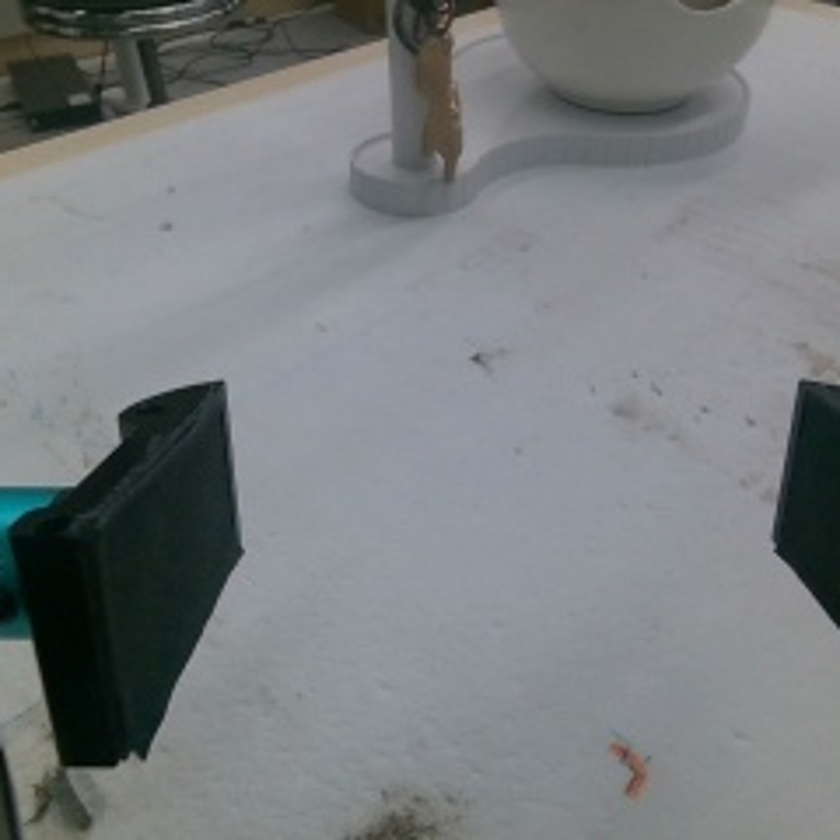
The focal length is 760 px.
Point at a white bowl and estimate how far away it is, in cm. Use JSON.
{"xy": [624, 54], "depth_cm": 34.1}
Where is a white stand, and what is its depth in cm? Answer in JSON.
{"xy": [526, 127], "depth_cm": 36.7}
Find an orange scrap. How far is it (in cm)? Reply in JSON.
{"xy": [635, 761], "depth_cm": 15.9}
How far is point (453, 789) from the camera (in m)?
0.154
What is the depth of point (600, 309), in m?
0.280
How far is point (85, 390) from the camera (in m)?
0.242
